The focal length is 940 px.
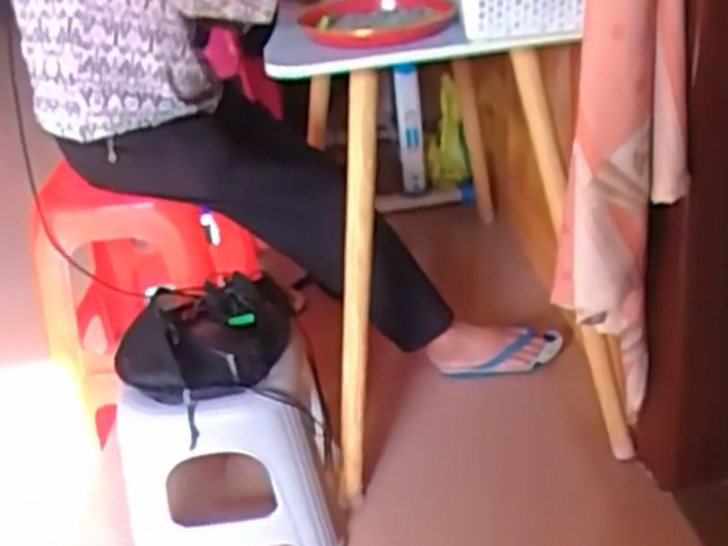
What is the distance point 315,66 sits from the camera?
1216mm

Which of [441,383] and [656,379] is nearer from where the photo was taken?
[656,379]

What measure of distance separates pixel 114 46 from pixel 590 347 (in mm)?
838

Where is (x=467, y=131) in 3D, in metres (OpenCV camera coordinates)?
(0.252, -0.344, 2.275)

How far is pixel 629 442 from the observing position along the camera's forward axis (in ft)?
5.13

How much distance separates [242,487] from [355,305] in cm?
30.9

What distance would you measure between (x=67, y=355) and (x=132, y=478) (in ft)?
1.05

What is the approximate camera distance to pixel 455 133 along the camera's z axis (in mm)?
2321

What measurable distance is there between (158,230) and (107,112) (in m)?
0.21

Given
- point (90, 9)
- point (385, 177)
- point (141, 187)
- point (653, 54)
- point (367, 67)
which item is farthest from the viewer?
point (385, 177)

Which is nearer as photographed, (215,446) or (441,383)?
(215,446)

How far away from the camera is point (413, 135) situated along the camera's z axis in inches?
88.90

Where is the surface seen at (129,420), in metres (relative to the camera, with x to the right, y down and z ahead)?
(-0.334, 0.210, 1.354)

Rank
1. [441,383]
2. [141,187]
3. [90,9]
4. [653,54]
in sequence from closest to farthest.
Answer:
1. [653,54]
2. [90,9]
3. [141,187]
4. [441,383]

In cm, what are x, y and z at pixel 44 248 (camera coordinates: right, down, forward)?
(-51.6, -3.9, 153.7)

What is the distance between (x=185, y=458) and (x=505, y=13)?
751 millimetres

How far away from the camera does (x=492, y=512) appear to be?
1702mm

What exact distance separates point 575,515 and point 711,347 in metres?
0.40

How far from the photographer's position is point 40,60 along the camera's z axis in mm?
1405

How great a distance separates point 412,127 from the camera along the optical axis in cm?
229.3

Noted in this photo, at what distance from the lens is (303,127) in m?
1.81

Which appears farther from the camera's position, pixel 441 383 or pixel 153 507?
pixel 441 383

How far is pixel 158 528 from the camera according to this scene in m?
1.38
